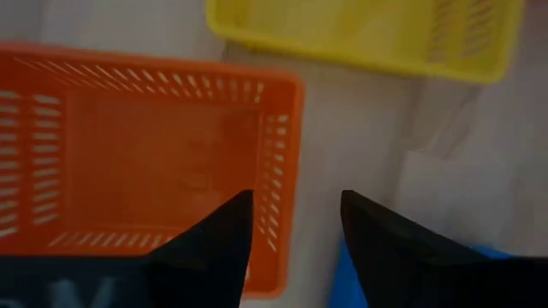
Robot, how far forward along the gripper's axis is the orange basket at pixel (141, 136) from your fingertips?
=> 0.076 metres
Robot, how far forward along the gripper's axis is the yellow basket at pixel (446, 38) from your fingertips?
=> 0.102 metres
What planar nudge makes the fingers point straight at the orange basket at pixel (141, 136)?
=> left by 0.097 metres, then up by 0.006 metres
What side-to-side motion aligns the claw with the yellow basket at pixel (446, 38)?
=> right by 0.103 metres
